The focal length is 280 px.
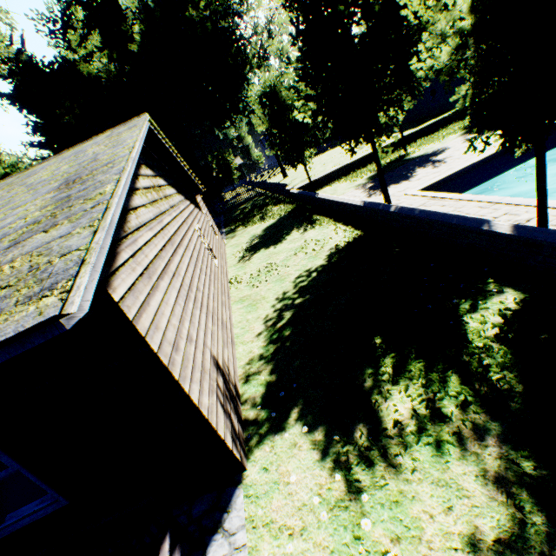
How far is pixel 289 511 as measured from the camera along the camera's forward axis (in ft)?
11.0

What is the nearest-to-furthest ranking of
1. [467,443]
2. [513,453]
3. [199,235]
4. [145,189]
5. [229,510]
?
1. [513,453]
2. [467,443]
3. [229,510]
4. [145,189]
5. [199,235]

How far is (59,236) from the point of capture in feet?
6.55

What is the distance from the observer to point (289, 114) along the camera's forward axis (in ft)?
51.0

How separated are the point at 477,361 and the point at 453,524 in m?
2.07

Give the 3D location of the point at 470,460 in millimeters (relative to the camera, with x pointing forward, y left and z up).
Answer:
(3064, -2121, -2006)

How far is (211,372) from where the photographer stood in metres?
4.51

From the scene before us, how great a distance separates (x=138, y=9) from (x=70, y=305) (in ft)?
120

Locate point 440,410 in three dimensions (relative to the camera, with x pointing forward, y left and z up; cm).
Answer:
(362, -211, -172)

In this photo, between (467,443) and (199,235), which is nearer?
(467,443)

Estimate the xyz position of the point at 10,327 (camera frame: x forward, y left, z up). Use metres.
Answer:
(1.25, 1.20, -0.22)

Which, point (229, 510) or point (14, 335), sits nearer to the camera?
point (14, 335)

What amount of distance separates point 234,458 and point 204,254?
6.31 metres

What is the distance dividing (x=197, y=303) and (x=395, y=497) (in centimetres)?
431

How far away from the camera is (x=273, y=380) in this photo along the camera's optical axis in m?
5.41

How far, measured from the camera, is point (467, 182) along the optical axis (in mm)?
11719

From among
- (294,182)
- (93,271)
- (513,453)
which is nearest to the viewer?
(93,271)

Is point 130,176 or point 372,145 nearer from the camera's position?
point 130,176

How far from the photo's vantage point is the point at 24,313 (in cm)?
131

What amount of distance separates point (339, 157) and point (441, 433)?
3396cm

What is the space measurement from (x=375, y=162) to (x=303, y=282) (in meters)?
5.35

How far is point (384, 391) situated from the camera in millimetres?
4215

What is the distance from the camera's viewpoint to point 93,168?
3.71m
